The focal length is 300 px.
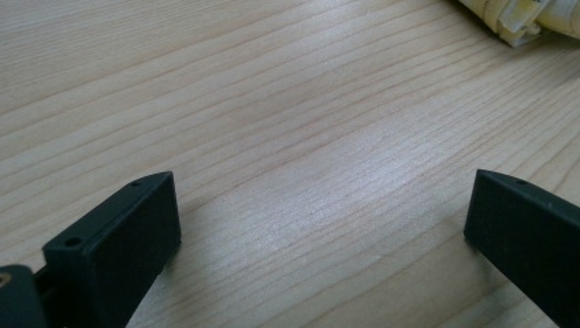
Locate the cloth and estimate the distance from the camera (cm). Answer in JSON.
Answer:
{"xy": [527, 17], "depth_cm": 11.9}

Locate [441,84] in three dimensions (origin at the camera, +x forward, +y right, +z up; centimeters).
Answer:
(12.4, 6.3, 3.4)

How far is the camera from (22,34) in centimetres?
13.9

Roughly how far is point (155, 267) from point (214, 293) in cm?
2.3

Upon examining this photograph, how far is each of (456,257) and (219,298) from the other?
0.245ft

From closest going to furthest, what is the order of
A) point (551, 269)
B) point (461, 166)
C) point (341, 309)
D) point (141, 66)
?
1. point (551, 269)
2. point (341, 309)
3. point (461, 166)
4. point (141, 66)

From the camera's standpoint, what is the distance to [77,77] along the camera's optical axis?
12.7 cm

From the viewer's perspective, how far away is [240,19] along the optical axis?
0.467 feet

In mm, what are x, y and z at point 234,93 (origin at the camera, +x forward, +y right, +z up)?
(122, -23, 29)

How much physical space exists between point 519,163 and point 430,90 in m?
0.042

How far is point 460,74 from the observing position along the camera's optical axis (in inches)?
4.98

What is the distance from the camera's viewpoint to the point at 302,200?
0.102 metres

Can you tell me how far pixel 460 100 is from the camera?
4.75 inches

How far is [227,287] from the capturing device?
90 mm

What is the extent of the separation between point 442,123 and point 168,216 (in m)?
0.103

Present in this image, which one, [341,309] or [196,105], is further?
[196,105]

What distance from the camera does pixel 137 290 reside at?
0.067 meters
